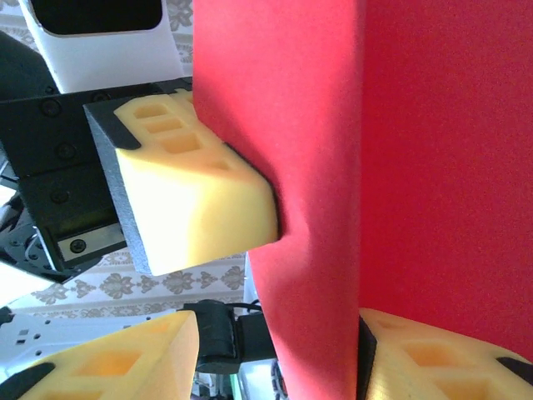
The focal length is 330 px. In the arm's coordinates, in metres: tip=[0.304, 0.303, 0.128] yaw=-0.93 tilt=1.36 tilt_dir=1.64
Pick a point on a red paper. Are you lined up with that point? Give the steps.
Red paper: at (278, 62)
Going straight down, the gripper lands at: (277, 323)
Gap right in the image ≈ 0.039 m
Gap up in the image ≈ 0.057 m
Image right, in the arm's axes = (cos(yaw), sin(yaw)) = (cos(-0.93), sin(-0.93)) = (0.598, -0.802)
Image up, in the arm's axes = (-sin(yaw), cos(yaw)) = (0.802, 0.598)
Move = gap right × image right + gap up × image up = 0.039 × (0.598, -0.802) + 0.057 × (0.802, 0.598) = (0.069, 0.003) m
Target = tip + move = (0.304, 0.303) + (0.069, 0.003) = (0.373, 0.306) m
Length of the move = √(0.069² + 0.003²) = 0.069 m
Lined up (within 0.02 m)? 0.069 ≥ 0.02, so no
